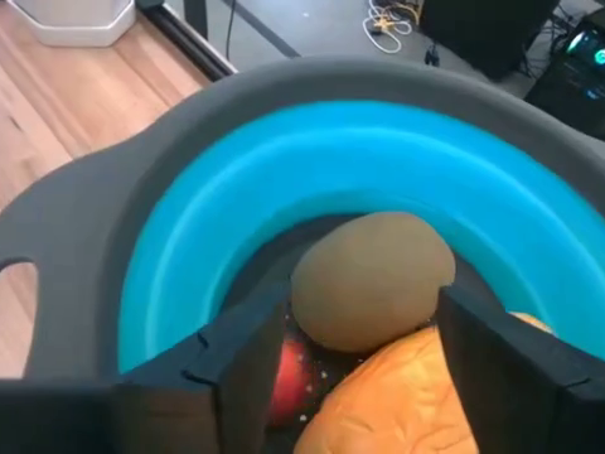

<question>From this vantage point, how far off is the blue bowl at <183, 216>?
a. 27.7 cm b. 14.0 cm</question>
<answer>b</answer>
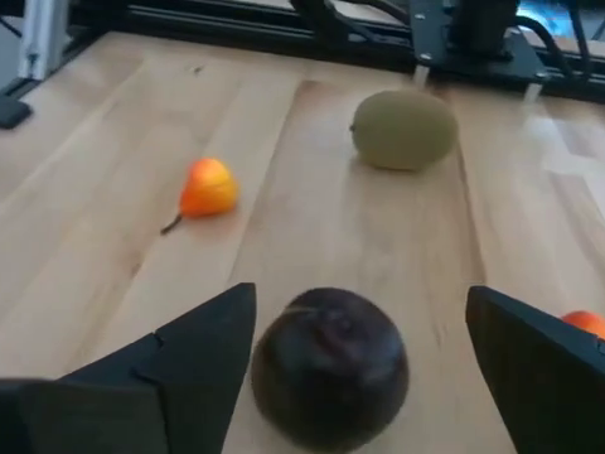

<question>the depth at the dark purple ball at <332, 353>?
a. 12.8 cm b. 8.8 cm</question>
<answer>a</answer>
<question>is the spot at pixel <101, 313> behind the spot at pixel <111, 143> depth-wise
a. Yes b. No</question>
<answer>b</answer>
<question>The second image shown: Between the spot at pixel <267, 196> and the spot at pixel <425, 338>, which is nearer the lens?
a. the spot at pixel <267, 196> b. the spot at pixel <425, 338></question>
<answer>b</answer>
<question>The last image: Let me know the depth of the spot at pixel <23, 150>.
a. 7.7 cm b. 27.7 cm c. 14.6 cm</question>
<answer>b</answer>
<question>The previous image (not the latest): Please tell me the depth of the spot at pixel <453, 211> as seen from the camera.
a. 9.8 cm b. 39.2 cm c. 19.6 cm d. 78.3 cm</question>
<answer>c</answer>
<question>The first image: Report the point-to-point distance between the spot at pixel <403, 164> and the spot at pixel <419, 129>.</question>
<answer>1.8 cm.</answer>
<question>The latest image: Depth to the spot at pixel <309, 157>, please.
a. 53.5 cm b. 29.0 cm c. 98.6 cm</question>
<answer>b</answer>
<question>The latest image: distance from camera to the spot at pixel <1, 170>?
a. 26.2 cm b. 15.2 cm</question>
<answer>a</answer>
